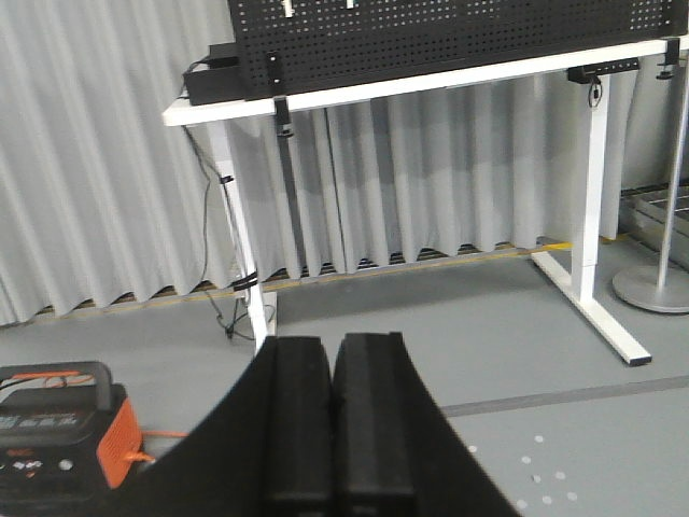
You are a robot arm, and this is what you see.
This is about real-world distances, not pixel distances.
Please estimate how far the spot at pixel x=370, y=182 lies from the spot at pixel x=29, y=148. 122.8 cm
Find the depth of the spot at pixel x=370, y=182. 195.3 cm
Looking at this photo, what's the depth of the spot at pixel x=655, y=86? 205.4 cm
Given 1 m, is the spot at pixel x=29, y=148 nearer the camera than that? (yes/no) No
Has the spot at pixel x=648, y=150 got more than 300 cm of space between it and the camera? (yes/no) No
